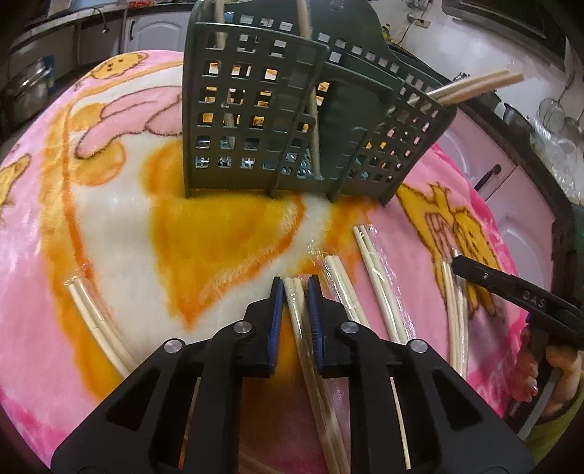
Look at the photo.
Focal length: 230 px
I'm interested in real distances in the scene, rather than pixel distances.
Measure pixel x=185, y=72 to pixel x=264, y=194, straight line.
Approx. 9.6cm.
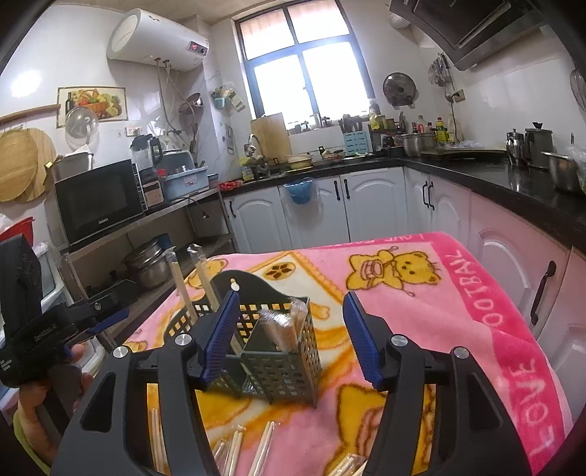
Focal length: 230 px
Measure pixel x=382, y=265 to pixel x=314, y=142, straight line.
Approx. 157.7cm.
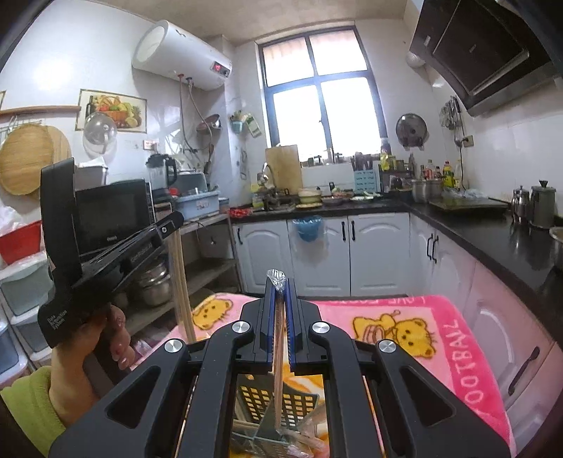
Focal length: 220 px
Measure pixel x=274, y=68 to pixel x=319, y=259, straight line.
Approx. 204.7cm.
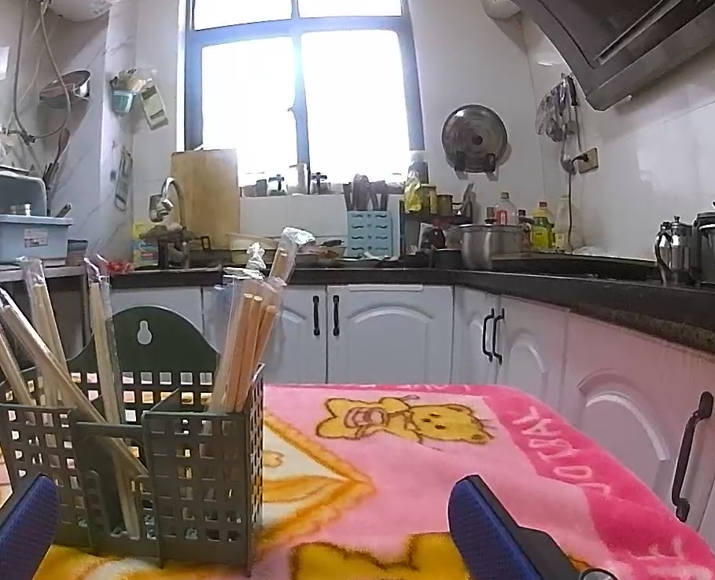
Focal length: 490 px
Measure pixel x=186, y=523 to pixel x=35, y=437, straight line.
Approx. 11.4cm.
